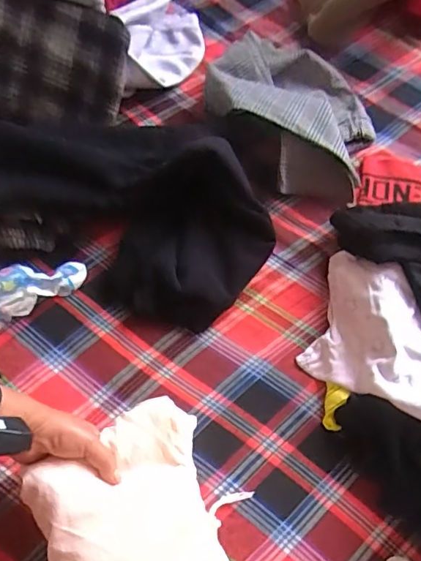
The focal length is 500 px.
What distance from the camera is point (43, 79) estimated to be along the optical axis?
0.649 m

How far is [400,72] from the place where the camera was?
83.5 cm

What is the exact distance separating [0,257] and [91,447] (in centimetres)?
29.4

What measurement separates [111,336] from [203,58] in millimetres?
473

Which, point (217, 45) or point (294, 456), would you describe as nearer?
point (294, 456)

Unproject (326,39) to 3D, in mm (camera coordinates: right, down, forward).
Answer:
(191, -382, 894)

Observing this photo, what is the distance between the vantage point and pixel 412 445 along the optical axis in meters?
0.519

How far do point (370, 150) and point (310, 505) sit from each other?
515mm

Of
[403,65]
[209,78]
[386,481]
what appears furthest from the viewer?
[403,65]

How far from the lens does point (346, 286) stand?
62.4cm

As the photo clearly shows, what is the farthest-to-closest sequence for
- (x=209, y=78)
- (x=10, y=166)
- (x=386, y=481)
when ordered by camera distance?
(x=209, y=78), (x=10, y=166), (x=386, y=481)

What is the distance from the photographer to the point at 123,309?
62.9 centimetres

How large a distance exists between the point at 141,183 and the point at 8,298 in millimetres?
218

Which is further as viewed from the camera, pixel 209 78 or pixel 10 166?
pixel 209 78

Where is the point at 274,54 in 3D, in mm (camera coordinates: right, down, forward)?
(96, -329, 816)

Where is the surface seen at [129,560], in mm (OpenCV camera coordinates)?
(-77, 265, 430)

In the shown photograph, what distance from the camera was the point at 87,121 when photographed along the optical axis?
674 mm

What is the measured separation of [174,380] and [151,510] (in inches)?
6.47

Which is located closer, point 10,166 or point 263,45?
point 10,166

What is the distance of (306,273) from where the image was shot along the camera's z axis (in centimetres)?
66.5

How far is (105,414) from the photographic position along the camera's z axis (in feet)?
1.869

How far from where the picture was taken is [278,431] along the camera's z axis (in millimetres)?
559

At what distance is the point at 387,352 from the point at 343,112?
401 mm
